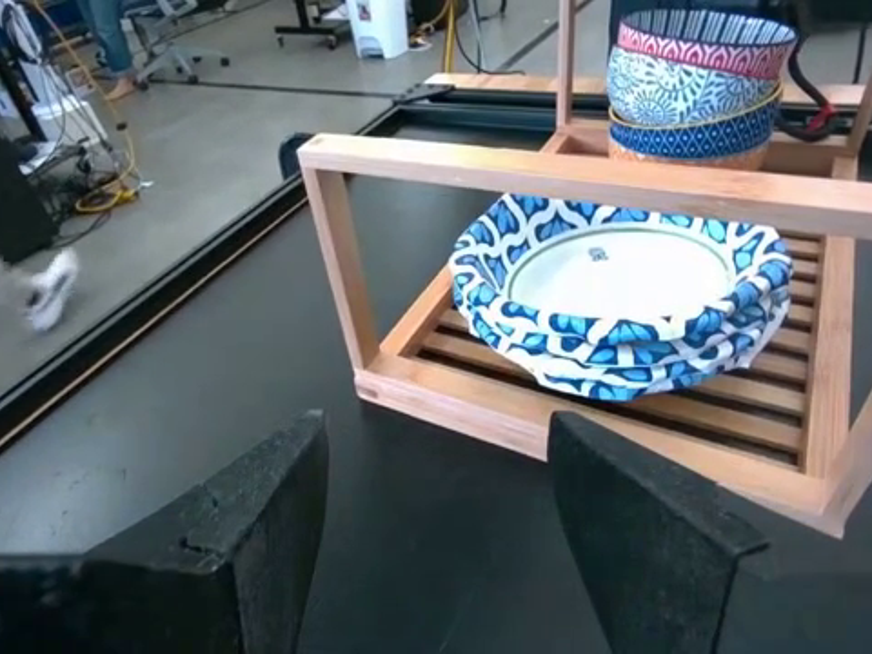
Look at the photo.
**Question:** Up or down, and how much, to bring the fingers in line with the blue bowl at x=738, y=133 in the wrist camera picture? Use millimeters. Roughly is fine. Don't use digits.
**Answer:** Up by forty-seven millimetres

**Question:** In the direction the fingers point, how far is the blue bowl at x=738, y=133 ahead of the jaws? Use millimeters. Roughly is fine. Don't use digits.
**Answer:** Three hundred thirty-eight millimetres

**Question:** If the gripper were to line up with the blue bowl at x=738, y=133, would it shift left or right?
**Answer:** Right

